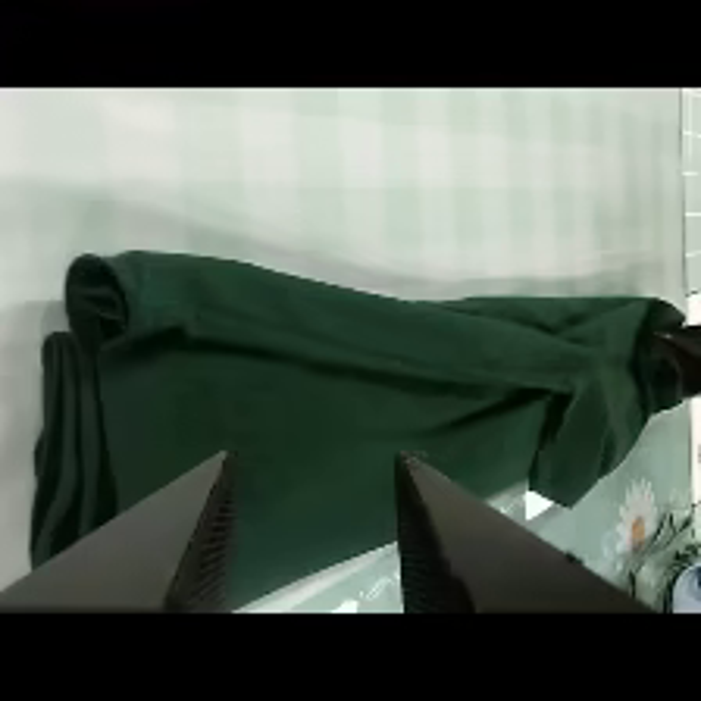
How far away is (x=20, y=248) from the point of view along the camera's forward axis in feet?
1.001

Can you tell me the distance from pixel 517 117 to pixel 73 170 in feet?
1.313

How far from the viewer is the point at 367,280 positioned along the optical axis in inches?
18.43

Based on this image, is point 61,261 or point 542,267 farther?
point 542,267

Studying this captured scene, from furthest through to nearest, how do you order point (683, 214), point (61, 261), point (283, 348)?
point (683, 214) > point (283, 348) > point (61, 261)

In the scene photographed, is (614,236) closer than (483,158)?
No

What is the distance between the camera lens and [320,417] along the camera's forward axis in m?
0.420

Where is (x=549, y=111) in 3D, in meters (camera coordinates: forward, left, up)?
(0.640, -0.190, 0.214)

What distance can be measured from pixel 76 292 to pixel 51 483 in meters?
0.080

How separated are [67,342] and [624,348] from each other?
21.41 inches

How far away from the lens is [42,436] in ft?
1.022

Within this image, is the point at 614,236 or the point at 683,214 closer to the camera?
the point at 614,236

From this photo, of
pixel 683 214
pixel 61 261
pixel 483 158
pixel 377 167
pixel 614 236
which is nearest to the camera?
pixel 61 261

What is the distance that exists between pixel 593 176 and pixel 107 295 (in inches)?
21.18

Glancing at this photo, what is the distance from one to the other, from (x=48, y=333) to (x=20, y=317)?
13mm

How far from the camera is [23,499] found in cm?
30.7

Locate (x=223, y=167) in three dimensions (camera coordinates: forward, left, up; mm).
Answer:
(382, 52, 99)

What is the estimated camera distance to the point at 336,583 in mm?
452

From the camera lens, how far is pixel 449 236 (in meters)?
0.534

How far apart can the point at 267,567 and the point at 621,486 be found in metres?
0.499

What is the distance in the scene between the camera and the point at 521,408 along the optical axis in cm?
57.5

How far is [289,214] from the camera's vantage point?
0.416m

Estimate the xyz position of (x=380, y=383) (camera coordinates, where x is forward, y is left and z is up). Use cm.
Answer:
(45.4, -3.3, -1.3)
